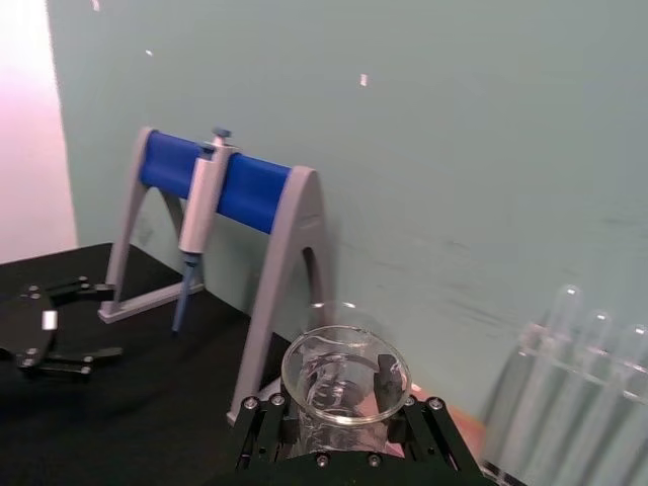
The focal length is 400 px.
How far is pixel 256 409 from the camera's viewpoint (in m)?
0.138

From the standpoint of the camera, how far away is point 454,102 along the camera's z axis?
0.363 m

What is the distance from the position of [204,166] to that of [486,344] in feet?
1.115

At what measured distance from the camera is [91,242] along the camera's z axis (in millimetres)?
982

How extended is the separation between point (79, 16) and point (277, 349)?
29.60 inches

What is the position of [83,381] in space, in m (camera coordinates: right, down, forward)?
(-0.204, 0.118, 0.338)

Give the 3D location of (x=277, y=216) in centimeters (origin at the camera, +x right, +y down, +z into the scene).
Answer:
(-4.2, -2.6, 38.5)

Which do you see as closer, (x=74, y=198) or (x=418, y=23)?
(x=418, y=23)

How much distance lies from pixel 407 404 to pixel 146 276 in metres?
0.669

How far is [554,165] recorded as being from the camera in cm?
32.3

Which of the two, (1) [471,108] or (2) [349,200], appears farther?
(2) [349,200]

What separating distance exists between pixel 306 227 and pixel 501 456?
0.307m

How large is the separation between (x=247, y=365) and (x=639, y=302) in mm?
348

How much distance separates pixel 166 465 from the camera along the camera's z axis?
37.3 centimetres

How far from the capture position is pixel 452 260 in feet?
1.307

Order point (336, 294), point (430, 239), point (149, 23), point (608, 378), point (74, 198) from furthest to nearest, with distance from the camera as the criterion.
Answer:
point (74, 198)
point (149, 23)
point (336, 294)
point (430, 239)
point (608, 378)

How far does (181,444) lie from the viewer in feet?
1.299

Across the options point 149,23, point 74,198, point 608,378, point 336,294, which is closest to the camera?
point 608,378

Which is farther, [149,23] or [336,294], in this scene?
[149,23]

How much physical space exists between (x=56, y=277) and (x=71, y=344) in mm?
207

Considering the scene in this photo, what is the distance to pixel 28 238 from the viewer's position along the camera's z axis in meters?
0.960

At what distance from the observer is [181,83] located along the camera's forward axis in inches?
24.21

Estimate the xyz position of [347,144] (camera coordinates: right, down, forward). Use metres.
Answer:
(0.030, -0.111, 0.447)
